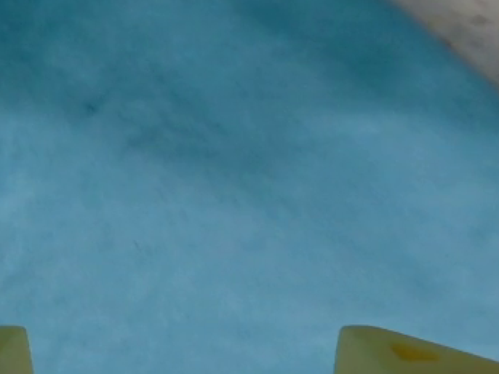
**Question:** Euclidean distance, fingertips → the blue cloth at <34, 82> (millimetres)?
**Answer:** That's about 75 mm.

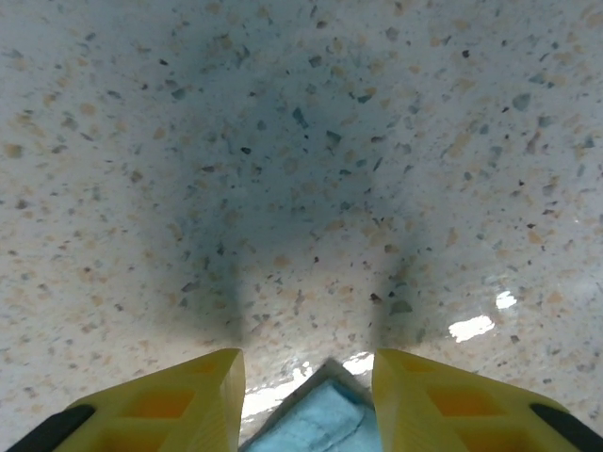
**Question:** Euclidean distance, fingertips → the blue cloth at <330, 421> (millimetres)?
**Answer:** That's about 24 mm.

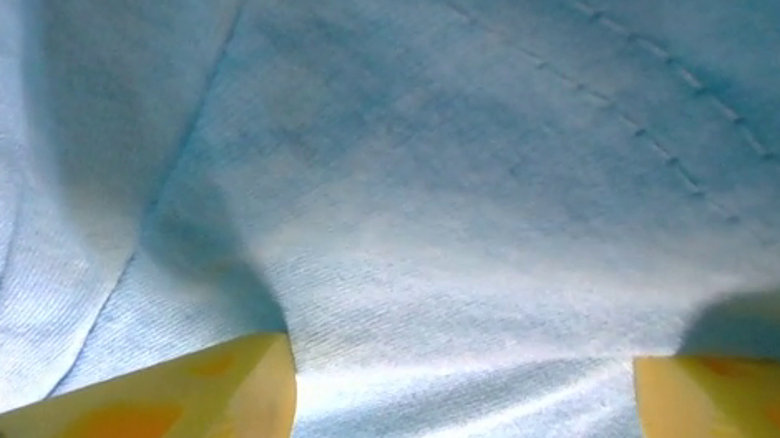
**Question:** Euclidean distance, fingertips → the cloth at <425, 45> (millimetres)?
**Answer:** That's about 51 mm.

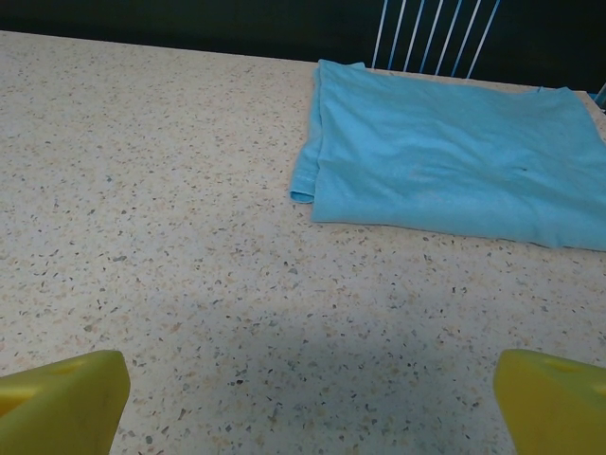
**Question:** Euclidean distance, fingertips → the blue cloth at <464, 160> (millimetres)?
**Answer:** That's about 222 mm.

